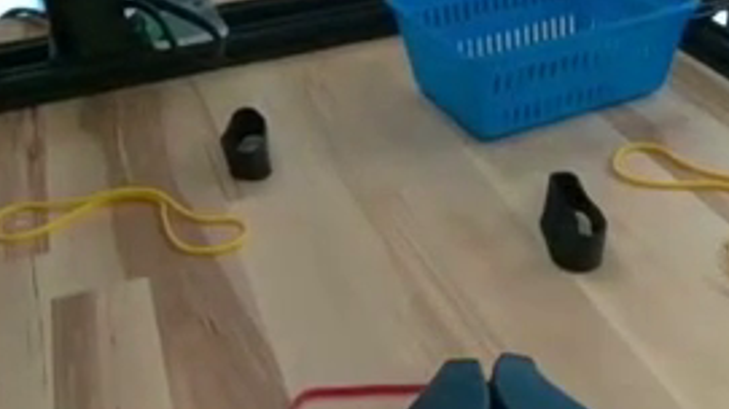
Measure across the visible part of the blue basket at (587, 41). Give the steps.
True span ≈ 16.4 cm
Edge pixels: (415, 73), (696, 9)
Apparent span = √((696 - 415)² + (73 - 9)²) = 288 px
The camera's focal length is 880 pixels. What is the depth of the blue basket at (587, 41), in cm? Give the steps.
Distance from the camera = focal length × true span / apparent span = 880 × 16.4 / 288 = 50.1 cm
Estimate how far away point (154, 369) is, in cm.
35.6
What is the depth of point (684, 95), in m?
0.524
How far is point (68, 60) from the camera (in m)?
0.574
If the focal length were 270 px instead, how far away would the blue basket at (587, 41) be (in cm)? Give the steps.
Distance from the camera = focal length × true span / apparent span = 270 × 16.4 / 288 = 15.4 cm
